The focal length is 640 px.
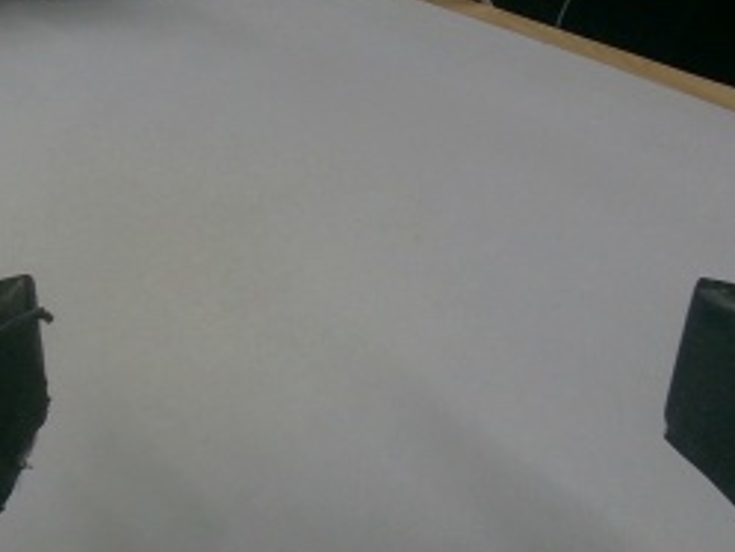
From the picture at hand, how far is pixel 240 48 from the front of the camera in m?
0.380

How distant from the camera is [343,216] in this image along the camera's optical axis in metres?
0.263

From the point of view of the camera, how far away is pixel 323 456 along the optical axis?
0.579ft

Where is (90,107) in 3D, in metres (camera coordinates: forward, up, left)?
(0.303, 0.084, 0.138)

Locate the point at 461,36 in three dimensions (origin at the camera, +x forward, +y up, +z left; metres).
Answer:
(0.437, 0.160, -0.062)

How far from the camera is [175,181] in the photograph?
0.266m

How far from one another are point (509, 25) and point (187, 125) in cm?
30.4

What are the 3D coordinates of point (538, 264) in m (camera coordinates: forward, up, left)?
(0.258, 0.005, -0.065)

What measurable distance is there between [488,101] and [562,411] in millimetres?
213

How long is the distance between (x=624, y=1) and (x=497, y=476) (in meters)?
1.871

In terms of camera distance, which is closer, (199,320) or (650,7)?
(199,320)

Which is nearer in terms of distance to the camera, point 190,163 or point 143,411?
point 143,411

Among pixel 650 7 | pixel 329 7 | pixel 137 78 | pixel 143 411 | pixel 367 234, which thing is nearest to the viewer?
pixel 143 411

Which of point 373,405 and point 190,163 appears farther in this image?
point 190,163

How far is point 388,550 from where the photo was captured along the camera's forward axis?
16.0 centimetres

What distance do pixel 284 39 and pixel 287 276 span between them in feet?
0.741

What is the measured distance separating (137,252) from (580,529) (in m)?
0.166

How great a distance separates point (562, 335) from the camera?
22.9 centimetres

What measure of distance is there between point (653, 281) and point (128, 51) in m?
0.298

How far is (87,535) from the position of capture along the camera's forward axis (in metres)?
0.148

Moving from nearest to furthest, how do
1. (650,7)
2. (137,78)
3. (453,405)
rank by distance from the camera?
(453,405) → (137,78) → (650,7)

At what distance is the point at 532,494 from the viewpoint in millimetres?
179

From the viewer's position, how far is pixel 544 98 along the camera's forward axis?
0.378m
